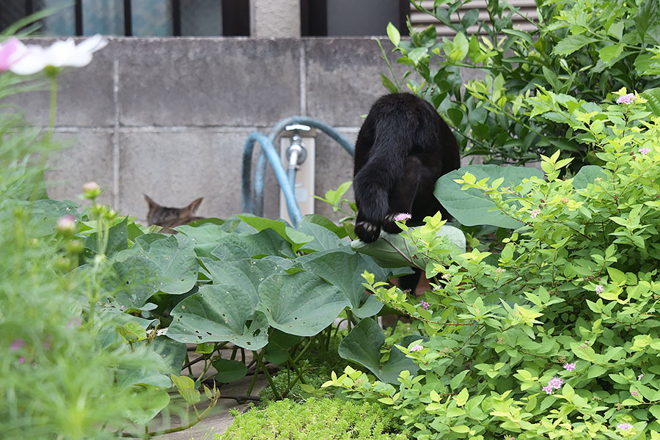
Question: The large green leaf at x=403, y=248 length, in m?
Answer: 0.192m

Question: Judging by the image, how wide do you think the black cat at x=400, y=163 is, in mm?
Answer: 180mm

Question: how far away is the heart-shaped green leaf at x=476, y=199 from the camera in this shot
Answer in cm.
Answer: 163.4cm

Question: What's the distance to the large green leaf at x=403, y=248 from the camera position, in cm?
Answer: 156.7cm

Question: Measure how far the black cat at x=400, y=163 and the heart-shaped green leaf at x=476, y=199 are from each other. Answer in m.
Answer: 0.170m

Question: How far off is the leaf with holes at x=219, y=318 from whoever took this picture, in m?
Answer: 1.517m

